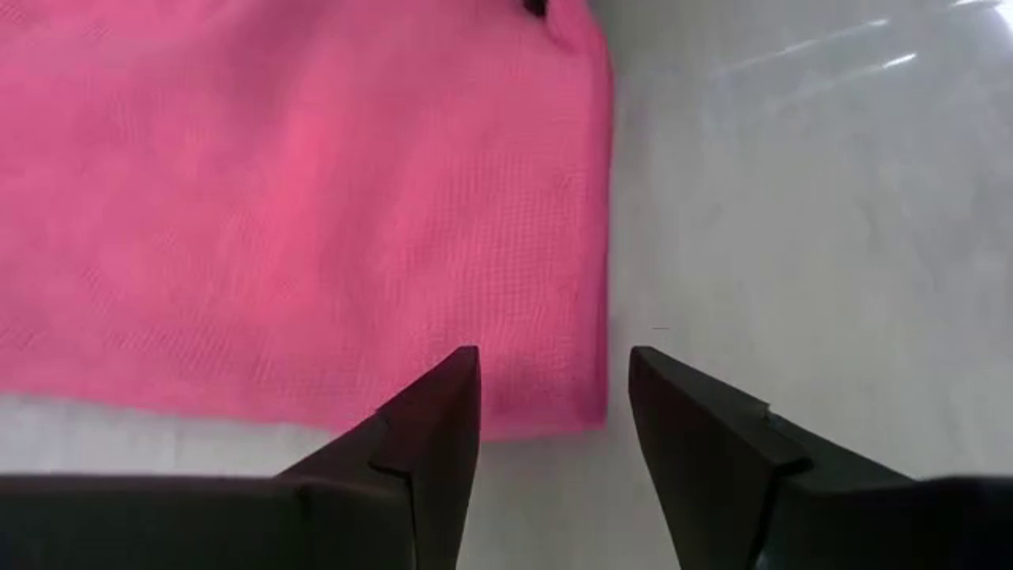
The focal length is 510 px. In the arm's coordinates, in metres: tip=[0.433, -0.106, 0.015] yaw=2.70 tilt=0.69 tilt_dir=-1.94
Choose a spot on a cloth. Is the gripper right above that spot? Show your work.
Cloth: at (304, 171)
Going straight down, the gripper lands at: (558, 383)
Offset right in the image ≈ -0.065 m
Offset up in the image ≈ 0.056 m
Image right, in the arm's axes = (cos(yaw), sin(yaw)) = (cos(2.70), sin(2.70)) = (-0.904, 0.427)
Image up, in the arm's axes = (-sin(yaw), cos(yaw)) = (-0.427, -0.904)
Move = offset right * image right + offset up * image up = -0.065 * (-0.904, 0.427) + 0.056 * (-0.427, -0.904) = (0.035, -0.078) m
New position = tip + move = (0.433, -0.106) + (0.035, -0.078) = (0.468, -0.184) m
Length of the move = sqrt(0.035^2 + (-0.078)^2) = 0.085 m
Lined up (within 0.02 m)? 0.085 >= 0.02, so no
